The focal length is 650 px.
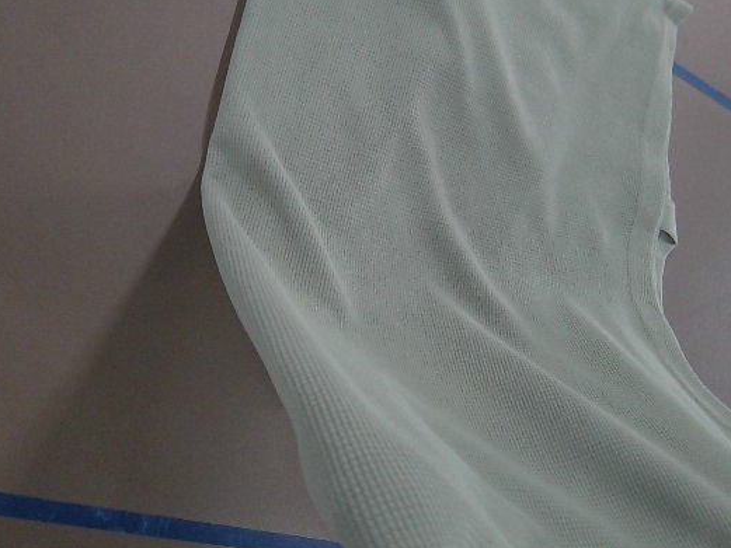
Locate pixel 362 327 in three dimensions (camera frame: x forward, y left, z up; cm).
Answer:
(36.3, 0.1, -3.0)

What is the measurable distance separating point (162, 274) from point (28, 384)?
3.08 inches

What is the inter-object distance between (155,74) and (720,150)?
1.454 feet

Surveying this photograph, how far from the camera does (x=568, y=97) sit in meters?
0.45

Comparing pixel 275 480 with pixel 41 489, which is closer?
pixel 41 489

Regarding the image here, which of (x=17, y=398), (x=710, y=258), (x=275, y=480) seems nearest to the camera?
(x=17, y=398)

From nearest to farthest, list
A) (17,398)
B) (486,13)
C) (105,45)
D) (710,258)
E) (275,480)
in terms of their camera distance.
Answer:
(17,398) → (105,45) → (275,480) → (486,13) → (710,258)

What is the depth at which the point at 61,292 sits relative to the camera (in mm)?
318

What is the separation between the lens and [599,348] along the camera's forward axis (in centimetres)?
42.7

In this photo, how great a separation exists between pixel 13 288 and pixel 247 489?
15.3 cm

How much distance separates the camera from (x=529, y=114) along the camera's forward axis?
431mm

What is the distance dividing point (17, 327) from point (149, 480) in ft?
0.32

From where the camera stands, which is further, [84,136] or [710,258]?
[710,258]

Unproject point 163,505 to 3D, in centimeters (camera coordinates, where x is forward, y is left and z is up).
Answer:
(33.3, 10.1, -11.6)

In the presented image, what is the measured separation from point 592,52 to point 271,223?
0.28m

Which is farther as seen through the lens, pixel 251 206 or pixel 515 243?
pixel 515 243

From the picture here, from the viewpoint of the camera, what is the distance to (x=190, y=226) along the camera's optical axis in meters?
0.34

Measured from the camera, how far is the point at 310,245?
1.152 ft

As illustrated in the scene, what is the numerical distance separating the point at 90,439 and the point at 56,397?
0.03 m

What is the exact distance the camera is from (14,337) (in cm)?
30.9

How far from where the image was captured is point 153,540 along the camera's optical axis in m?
0.33

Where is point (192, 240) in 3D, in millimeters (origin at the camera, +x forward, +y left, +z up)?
(344, 89, 18)

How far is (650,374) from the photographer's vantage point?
0.44 meters
